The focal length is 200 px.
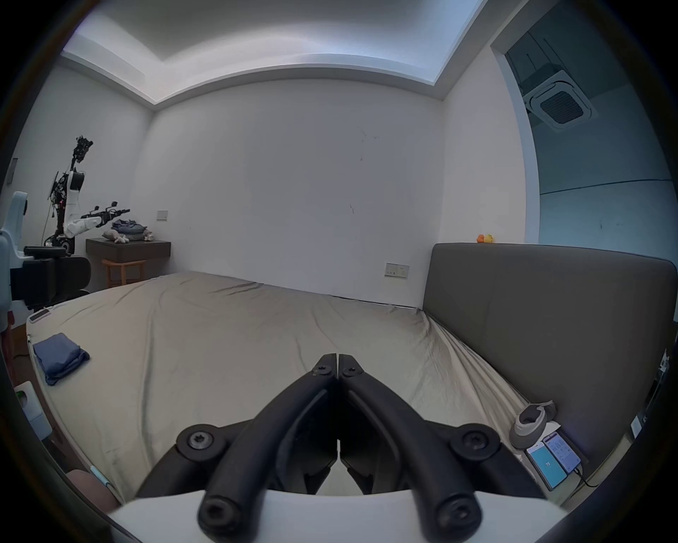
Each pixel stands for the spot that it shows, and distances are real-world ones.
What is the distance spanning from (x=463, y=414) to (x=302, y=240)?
1325mm

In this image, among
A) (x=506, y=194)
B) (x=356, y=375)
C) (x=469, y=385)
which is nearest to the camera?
(x=356, y=375)

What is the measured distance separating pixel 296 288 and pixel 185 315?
2.728 ft

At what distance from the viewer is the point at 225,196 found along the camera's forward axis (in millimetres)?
1357

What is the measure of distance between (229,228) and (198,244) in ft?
1.132

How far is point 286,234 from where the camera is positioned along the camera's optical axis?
4.578 ft

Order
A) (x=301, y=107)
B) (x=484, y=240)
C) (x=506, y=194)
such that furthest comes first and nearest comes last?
(x=301, y=107) > (x=484, y=240) > (x=506, y=194)

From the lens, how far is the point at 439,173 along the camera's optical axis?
1.319m

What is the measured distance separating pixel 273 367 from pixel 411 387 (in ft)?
1.365

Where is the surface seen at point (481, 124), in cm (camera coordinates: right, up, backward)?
(85.1, 87.9, -77.2)

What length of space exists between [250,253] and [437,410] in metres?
1.463

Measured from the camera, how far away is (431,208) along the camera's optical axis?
1.355 metres

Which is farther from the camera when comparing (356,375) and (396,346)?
(396,346)

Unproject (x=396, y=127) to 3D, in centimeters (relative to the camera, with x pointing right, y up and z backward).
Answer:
(45.3, 114.0, -127.8)

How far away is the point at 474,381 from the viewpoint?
1.674ft

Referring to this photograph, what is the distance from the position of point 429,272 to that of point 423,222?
0.369 meters

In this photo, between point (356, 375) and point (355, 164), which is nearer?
point (356, 375)

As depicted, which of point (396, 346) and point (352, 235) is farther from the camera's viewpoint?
point (352, 235)

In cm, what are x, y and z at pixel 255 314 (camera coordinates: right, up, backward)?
(-40.0, -20.4, -88.9)

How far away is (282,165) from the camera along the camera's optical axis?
132.8cm

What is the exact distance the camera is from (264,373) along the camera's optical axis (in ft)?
1.616

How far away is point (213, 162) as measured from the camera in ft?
4.317

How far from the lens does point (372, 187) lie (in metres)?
1.346
